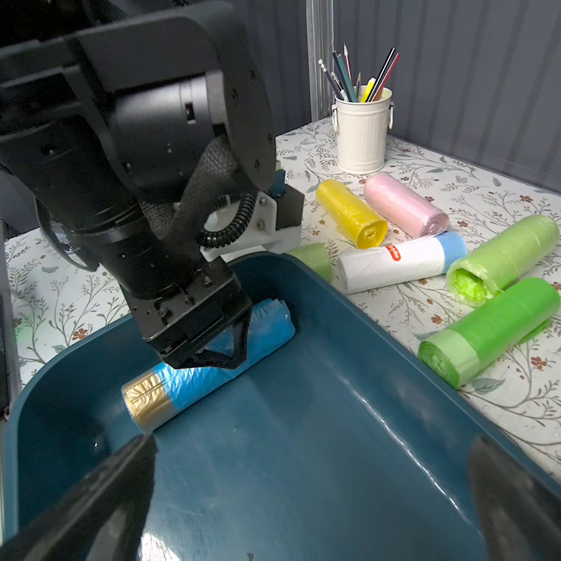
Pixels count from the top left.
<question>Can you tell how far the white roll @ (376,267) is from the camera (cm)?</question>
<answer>about 35.5 cm</answer>
